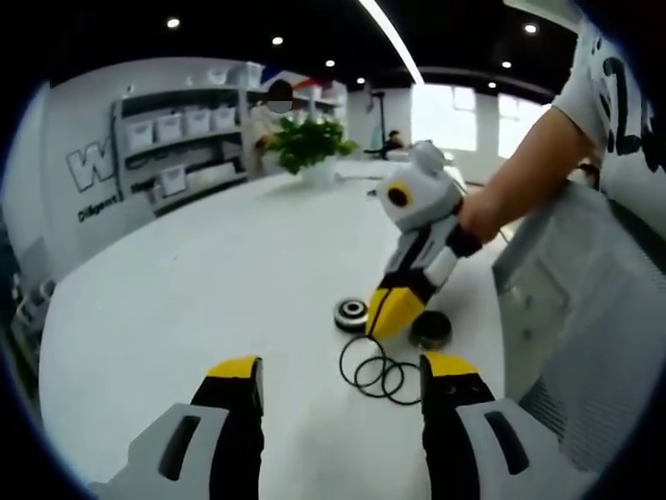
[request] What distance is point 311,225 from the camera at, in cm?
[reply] 49.7
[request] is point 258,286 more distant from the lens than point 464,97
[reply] no
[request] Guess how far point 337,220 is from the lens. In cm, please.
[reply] 51.4
